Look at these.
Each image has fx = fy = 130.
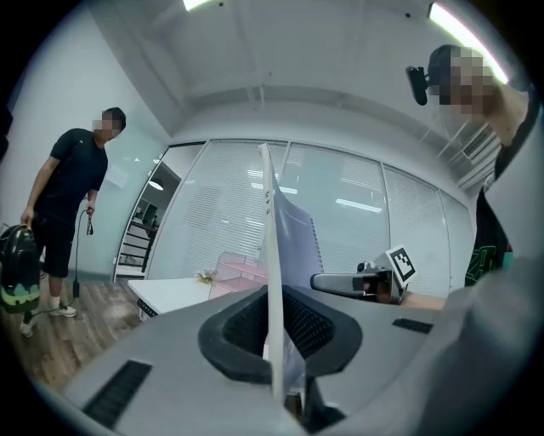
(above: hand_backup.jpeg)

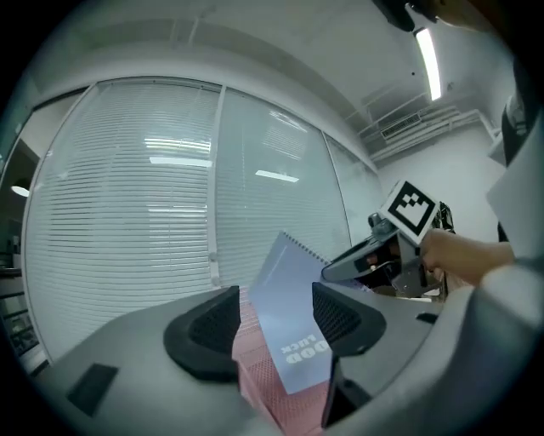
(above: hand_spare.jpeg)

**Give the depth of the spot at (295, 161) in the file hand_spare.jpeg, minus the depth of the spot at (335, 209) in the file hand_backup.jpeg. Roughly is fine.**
-14cm

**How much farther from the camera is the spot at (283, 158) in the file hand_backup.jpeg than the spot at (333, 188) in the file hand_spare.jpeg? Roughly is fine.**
18cm

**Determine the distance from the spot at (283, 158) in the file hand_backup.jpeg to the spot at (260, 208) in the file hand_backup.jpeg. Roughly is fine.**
around 57cm

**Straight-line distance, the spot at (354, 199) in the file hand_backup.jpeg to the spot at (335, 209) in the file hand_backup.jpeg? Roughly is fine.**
around 20cm

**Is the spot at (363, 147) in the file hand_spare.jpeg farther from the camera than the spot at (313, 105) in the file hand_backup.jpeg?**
yes

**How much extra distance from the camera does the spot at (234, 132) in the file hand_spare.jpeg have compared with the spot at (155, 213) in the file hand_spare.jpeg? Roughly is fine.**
around 26cm

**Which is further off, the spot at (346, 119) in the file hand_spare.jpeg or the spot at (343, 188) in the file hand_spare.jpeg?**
the spot at (346, 119) in the file hand_spare.jpeg

